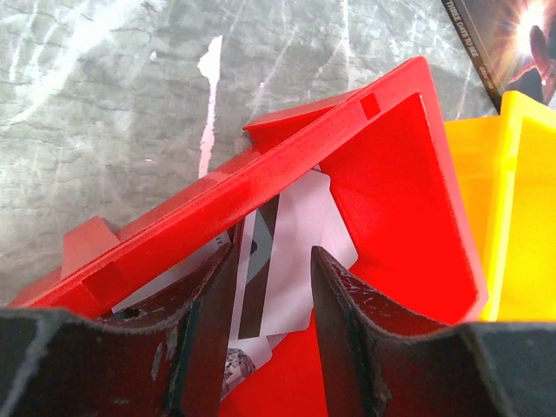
Out of the surface at (140, 262) and the surface at (339, 188), which is closer in?
=> surface at (140, 262)
Depth to the surface at (468, 235), please. [centimetres] Number only.
=> 14.8
Pick the nearer of the surface at (144, 110) and the surface at (299, 354).
=> surface at (144, 110)
In this image, which is closer: the surface at (42, 55) or the surface at (489, 150)?
=> surface at (42, 55)
